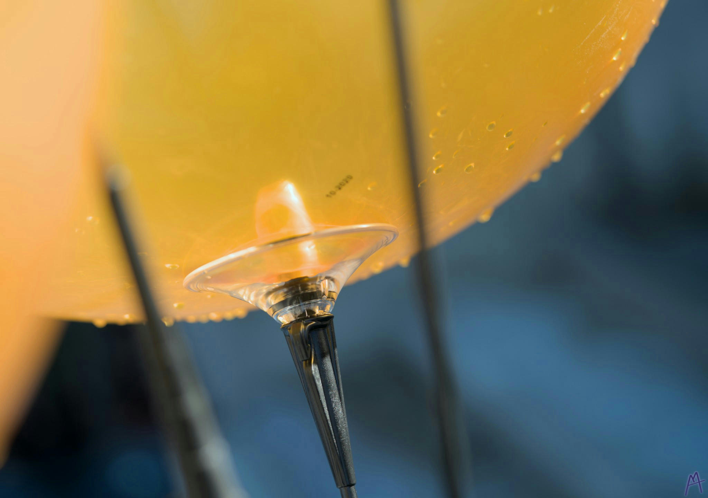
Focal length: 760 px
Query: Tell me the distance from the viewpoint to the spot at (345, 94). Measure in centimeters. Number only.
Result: 14.6
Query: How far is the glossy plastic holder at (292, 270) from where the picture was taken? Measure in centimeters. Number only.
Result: 17.8
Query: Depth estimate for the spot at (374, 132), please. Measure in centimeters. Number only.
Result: 15.2
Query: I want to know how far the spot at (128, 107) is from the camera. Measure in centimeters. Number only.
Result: 13.9
